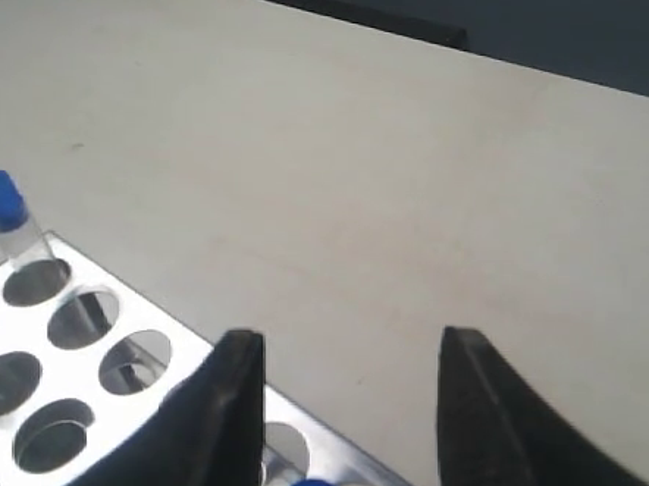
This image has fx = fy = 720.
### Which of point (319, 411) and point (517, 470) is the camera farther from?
Point (319, 411).

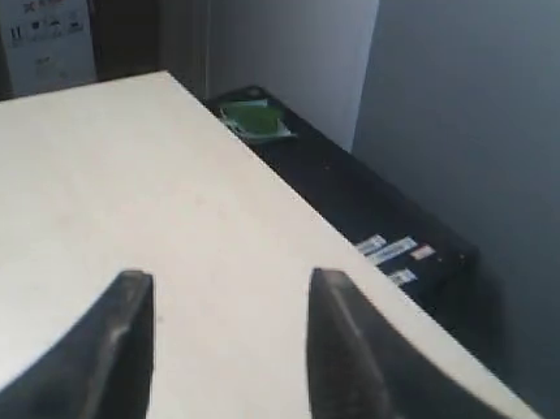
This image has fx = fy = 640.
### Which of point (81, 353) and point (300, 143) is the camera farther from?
Point (300, 143).

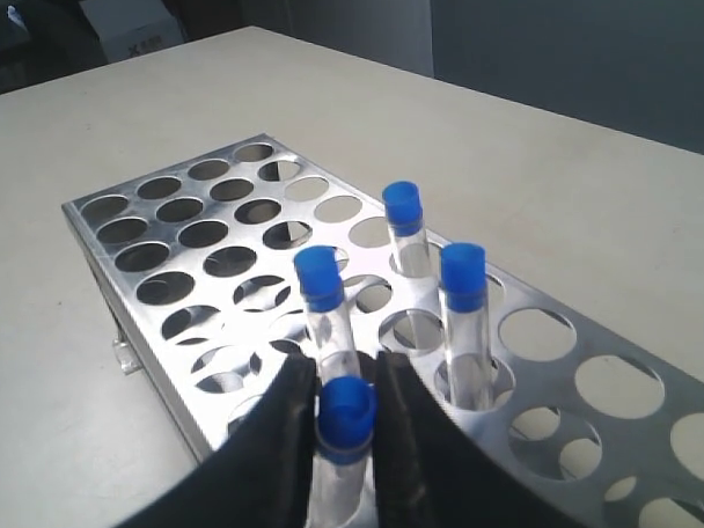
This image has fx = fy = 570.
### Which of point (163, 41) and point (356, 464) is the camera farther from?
Point (163, 41).

